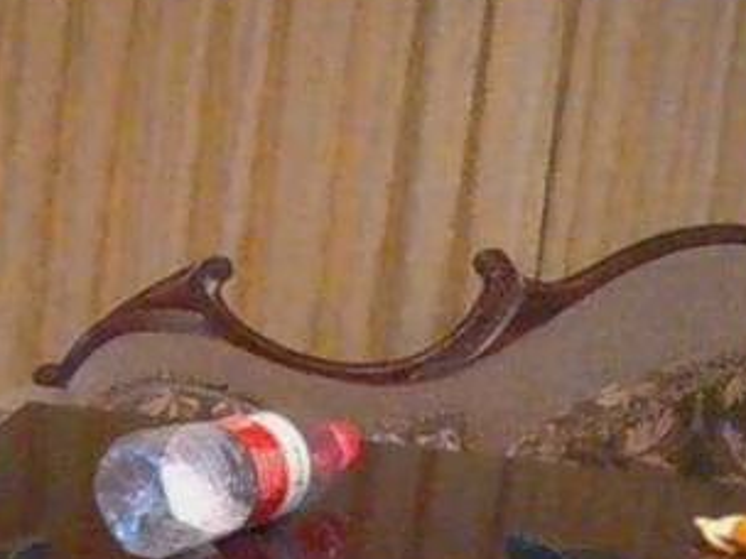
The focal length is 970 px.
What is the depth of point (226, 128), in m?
2.413
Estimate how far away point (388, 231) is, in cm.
244.3
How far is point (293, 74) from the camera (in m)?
2.397
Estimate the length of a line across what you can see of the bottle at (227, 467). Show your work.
True size ≈ 6.1 cm
Edge pixels: (212, 422), (247, 527)
Apparent size = √((247 − 212)² + (527 − 422)²) = 111 px
